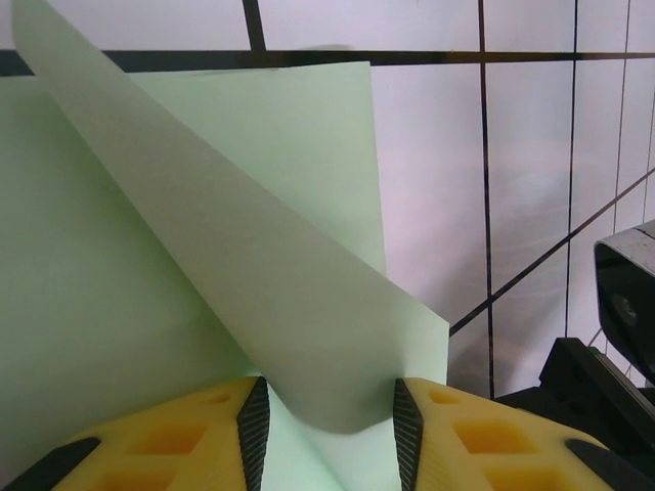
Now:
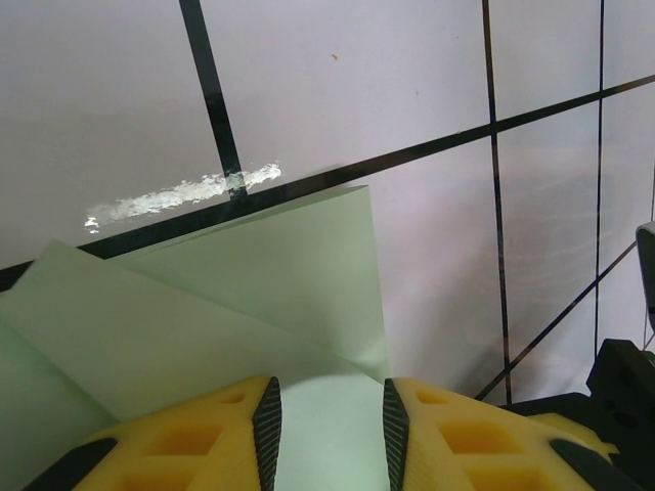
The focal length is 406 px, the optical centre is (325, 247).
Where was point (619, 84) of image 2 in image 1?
[590, 51]
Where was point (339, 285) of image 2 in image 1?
[342, 168]
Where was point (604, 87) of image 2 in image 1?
[577, 49]
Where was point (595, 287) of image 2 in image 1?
[567, 244]
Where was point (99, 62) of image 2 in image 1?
out of view
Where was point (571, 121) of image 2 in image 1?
[549, 73]
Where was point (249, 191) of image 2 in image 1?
[267, 46]
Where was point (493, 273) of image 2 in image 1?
[479, 201]
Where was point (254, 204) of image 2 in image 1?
[268, 60]
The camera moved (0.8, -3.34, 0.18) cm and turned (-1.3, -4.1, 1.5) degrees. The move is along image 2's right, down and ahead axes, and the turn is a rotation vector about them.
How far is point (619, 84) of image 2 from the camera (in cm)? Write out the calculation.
Same point in image 1: (590, 51)
Lens distortion: small
With the camera's turn undone = (590, 51) rotated by (1.3, 4.1, -1.5) degrees = (631, 21)
Disparity in y = 21 - 84 = -63 px
Pixels from centre = 21 - 247 = -226 px
Depth = (focal length × move down - pixels from centre × move ahead) / disparity = (406 × (-3.34) - (-226) × 0.18) / (-63) = (-1356.04 - (-40.68)) / (-63) = -1315.36 / (-63) = 20.9 cm
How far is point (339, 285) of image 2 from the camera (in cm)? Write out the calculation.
Same point in image 1: (342, 168)
Lens distortion: small
With the camera's turn undone = (342, 168) rotated by (1.3, 4.1, -1.5) degrees = (369, 157)
Disparity in y = 157 - 285 = -128 px
Pixels from centre = 157 - 247 = -90 px
Depth = (focal length × move down - pixels from centre × move ahead) / disparity = (406 × (-3.34) - (-90) × 0.18) / (-128) = (-1356.04 - (-16.2)) / (-128) = -1339.84 / (-128) = 10.5 cm
